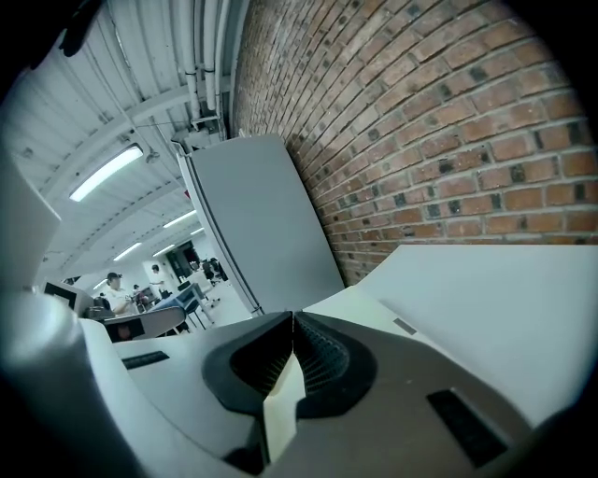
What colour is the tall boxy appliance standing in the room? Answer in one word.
Grey
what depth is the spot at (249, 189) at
Roughly 64.1 centimetres
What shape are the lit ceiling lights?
Long, thin strips
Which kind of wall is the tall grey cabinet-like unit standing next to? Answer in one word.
Brick
